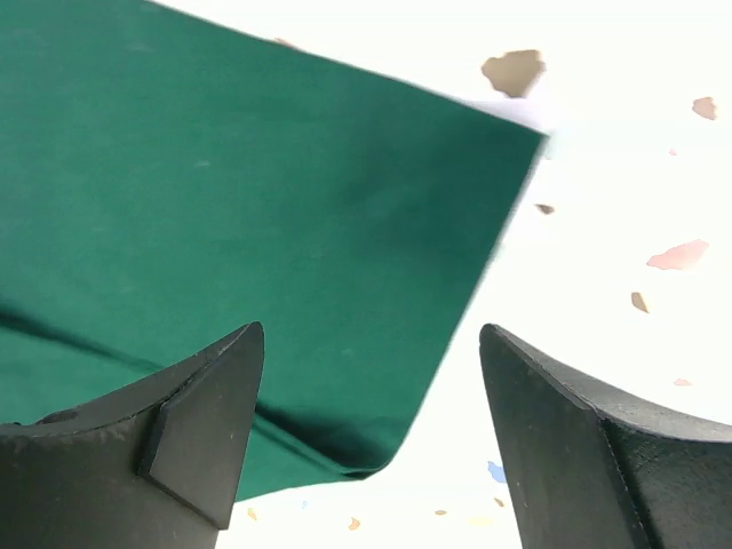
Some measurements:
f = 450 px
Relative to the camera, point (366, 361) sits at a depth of 21.7 cm.
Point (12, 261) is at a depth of 23.5 cm.
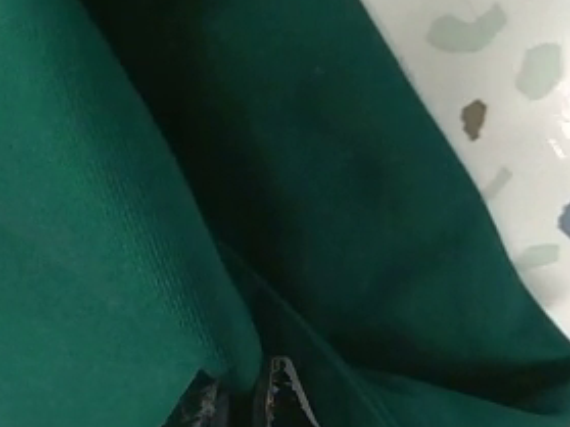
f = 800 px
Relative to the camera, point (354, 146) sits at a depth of 20.6 cm.
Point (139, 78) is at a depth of 20.9 cm.
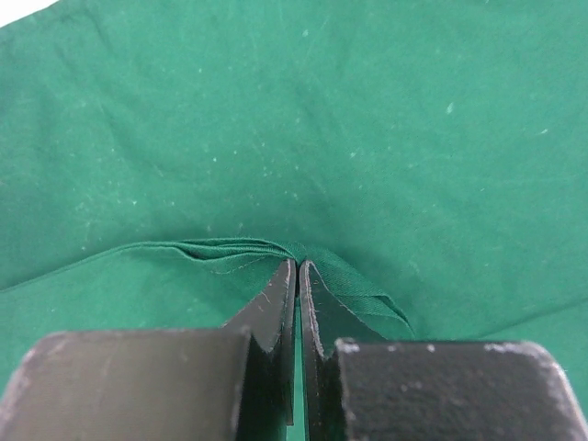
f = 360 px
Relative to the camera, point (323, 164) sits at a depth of 21.9 cm.
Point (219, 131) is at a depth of 22.5 cm.
